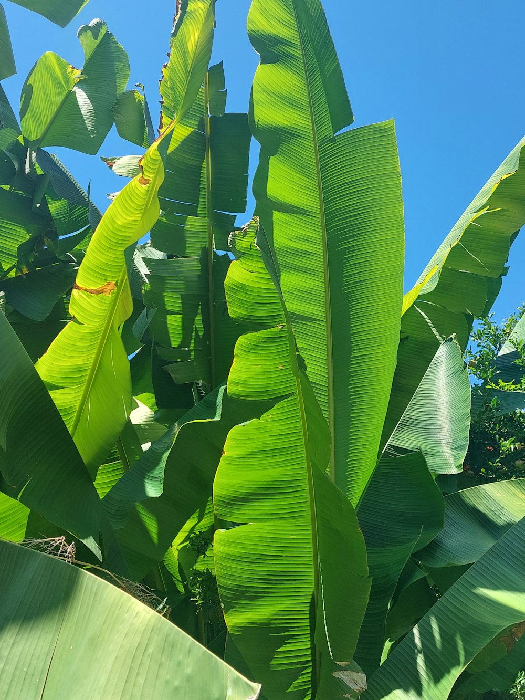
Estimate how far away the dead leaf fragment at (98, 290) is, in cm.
183.6
